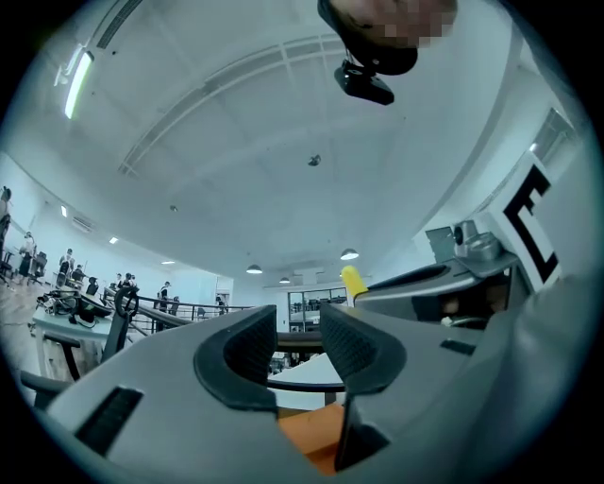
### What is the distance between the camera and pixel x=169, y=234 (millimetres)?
2866 millimetres.

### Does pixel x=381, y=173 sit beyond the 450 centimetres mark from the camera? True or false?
False.

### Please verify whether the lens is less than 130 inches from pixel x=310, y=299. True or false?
False.

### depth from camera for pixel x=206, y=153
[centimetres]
195.0 centimetres.

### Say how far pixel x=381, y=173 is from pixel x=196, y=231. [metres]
4.931 metres.

